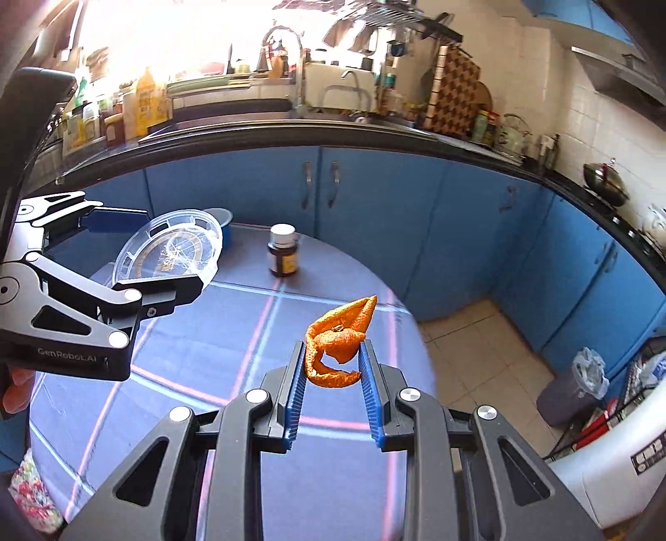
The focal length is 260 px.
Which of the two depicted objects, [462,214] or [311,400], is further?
[462,214]

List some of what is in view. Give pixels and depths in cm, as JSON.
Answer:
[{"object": "curled orange peel", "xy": [339, 341], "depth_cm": 11.8}, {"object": "white cap", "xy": [282, 233], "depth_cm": 33.2}]

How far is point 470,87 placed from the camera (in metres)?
0.81

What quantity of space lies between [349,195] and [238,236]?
28.4cm

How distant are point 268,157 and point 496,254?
106.0 centimetres

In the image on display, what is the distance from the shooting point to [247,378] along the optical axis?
9.61 inches

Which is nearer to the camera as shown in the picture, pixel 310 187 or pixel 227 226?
pixel 227 226

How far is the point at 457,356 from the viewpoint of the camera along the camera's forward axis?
1002 millimetres

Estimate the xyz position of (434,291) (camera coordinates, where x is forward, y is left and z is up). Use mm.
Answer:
(997, -421, -37)

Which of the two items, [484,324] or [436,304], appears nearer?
[436,304]

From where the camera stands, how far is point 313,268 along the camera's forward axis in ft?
1.28

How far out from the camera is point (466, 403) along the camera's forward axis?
32.67 inches

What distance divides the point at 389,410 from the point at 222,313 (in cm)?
28.2

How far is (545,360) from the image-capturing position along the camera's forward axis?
980 mm

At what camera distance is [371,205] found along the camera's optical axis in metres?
0.63

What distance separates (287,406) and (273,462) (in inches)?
6.48

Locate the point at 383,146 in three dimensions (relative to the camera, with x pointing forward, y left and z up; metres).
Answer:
(0.535, -0.120, 0.321)

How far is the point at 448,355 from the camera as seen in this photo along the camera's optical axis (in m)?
1.01
